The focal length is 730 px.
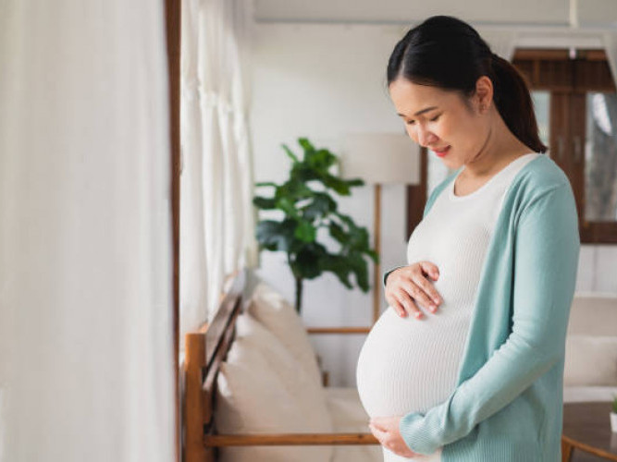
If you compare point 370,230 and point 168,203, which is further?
point 370,230

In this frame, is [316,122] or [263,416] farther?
[316,122]

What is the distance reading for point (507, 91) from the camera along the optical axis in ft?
4.32

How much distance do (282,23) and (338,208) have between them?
1.35 metres

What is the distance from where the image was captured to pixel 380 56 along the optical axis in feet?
17.1

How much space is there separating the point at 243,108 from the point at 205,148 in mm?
1301

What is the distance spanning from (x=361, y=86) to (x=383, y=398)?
4.08 m

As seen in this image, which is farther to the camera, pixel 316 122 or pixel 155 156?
pixel 316 122

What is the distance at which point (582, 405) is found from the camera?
3276mm

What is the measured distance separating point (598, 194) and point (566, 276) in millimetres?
4735

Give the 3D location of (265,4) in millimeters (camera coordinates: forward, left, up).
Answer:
(5103, 303, 1581)

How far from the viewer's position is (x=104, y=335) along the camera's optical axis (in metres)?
1.10

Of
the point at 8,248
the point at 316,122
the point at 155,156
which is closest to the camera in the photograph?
the point at 8,248

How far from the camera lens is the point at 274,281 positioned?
5.17 meters

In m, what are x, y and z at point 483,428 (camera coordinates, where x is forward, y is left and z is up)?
(1.20, -0.29, -0.32)

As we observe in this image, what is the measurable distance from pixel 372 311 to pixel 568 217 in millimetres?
4186

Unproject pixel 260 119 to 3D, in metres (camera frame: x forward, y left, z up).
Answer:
(5.15, 0.34, 0.78)

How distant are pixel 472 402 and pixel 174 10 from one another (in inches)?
42.9

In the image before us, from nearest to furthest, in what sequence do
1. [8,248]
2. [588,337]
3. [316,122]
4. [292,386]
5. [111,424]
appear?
[8,248] → [111,424] → [292,386] → [588,337] → [316,122]

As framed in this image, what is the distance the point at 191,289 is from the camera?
253 centimetres

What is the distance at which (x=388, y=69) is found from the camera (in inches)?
52.2

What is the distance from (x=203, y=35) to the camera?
2903 mm

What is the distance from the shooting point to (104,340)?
110cm
